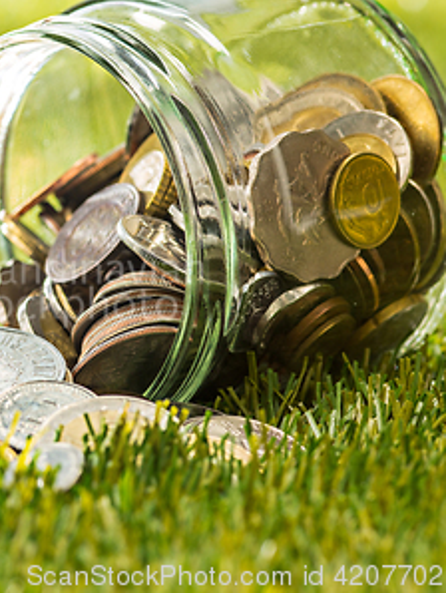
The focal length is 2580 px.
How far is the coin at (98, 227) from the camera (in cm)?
54.7
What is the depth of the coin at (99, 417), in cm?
50.3
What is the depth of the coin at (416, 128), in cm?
53.7
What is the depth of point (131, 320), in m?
0.53
